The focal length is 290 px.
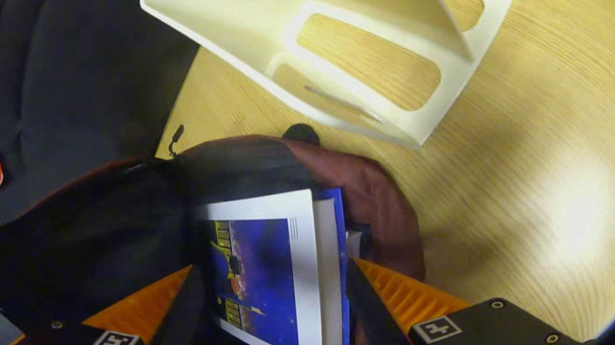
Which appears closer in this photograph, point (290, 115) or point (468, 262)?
point (468, 262)

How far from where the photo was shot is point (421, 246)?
0.18 meters

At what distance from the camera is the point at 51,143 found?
0.34 m

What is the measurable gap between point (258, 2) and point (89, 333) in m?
0.33

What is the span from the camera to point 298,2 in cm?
26.5

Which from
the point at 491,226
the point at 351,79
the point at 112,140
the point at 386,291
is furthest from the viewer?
the point at 112,140

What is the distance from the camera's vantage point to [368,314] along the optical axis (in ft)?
0.35

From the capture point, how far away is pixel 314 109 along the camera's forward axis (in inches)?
4.18

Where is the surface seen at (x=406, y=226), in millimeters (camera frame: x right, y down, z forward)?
(68, 41, 177)

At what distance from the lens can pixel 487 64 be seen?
0.517 ft

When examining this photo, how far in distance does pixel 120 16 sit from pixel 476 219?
50.6 cm

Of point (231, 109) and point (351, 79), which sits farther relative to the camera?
point (231, 109)

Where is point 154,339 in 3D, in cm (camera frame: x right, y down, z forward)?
(-4.9, 6.8, 7.0)

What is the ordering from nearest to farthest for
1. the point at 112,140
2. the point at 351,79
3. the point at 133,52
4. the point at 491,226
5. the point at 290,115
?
the point at 491,226
the point at 351,79
the point at 290,115
the point at 133,52
the point at 112,140

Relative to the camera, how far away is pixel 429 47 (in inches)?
7.30

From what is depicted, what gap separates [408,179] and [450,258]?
0.246 ft

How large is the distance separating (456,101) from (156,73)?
1.609 feet

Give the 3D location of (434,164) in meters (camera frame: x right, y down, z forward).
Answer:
(0.094, -0.005, 0.190)

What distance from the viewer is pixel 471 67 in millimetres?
165

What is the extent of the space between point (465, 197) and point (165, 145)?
1.831 feet

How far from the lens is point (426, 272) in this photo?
18.5cm

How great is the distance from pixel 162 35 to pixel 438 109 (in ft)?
1.46

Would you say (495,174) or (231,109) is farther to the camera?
(231,109)
